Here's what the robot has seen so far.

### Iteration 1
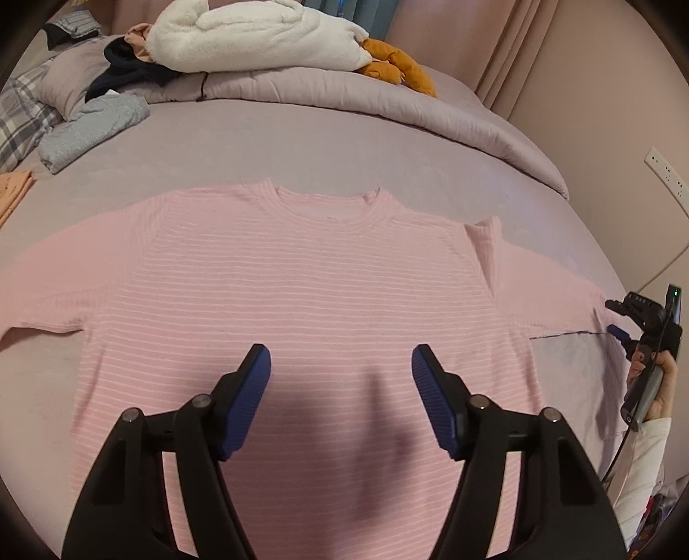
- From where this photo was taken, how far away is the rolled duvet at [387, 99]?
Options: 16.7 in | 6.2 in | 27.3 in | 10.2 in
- 16.7 in
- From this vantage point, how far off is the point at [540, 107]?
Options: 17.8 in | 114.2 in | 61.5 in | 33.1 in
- 33.1 in
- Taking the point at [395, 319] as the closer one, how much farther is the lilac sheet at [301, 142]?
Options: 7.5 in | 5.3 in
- 5.3 in
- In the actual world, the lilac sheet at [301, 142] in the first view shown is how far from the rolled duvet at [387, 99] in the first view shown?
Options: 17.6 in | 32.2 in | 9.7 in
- 9.7 in
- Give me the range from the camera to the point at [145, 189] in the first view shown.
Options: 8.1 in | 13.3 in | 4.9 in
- 8.1 in

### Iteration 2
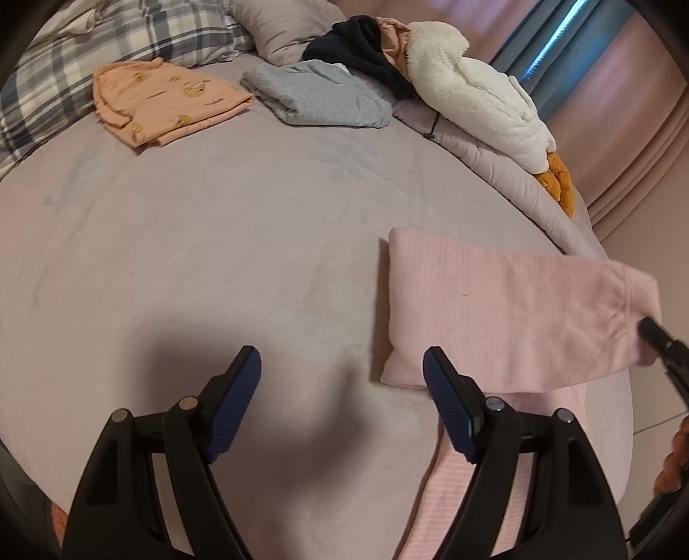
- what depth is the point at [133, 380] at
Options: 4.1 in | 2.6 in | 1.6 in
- 4.1 in
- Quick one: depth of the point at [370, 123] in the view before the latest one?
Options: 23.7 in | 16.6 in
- 16.6 in

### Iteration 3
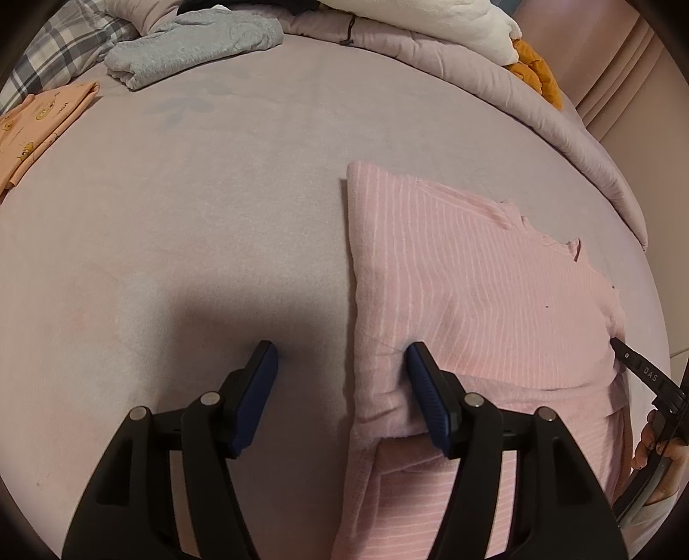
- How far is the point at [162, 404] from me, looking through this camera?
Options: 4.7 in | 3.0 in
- 3.0 in
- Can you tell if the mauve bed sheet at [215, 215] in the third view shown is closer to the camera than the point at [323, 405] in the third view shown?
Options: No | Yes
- No
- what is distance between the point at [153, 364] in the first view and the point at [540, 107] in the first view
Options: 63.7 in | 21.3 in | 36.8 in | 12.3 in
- 63.7 in

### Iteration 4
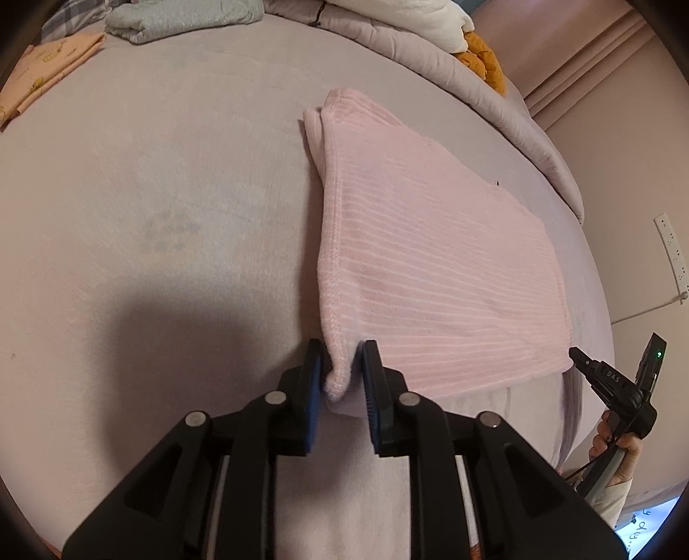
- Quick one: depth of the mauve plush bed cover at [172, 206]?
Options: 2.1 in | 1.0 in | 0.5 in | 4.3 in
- 4.3 in
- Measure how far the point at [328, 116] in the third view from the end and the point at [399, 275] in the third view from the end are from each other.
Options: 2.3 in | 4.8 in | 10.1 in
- 10.1 in
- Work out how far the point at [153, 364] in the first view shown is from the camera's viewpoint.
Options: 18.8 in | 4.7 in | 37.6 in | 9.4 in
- 4.7 in
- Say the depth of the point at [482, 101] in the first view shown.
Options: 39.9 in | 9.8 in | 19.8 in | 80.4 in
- 39.9 in
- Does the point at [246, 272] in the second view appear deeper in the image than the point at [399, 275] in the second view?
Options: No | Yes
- No
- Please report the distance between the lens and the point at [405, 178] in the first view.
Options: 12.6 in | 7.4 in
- 12.6 in
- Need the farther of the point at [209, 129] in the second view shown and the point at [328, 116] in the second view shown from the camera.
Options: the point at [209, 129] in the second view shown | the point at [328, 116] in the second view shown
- the point at [328, 116] in the second view shown
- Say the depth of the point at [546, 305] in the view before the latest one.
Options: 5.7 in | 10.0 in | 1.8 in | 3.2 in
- 5.7 in
